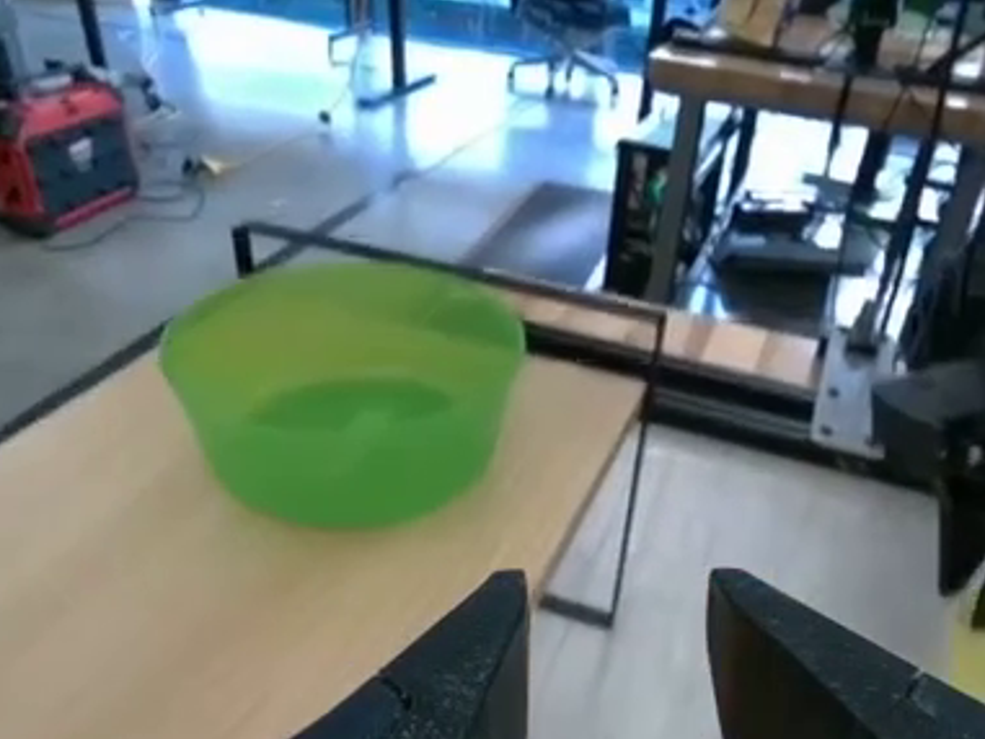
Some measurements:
If I wanted my jaws lined up with the lime green bowl at pixel (x=337, y=363), how far would I slide sideways? (Unit: inches)
left by 3.5 inches
How far is the lime green bowl at pixel (x=337, y=363) from where the picture was taken? (Unit: inches)
12.6 inches
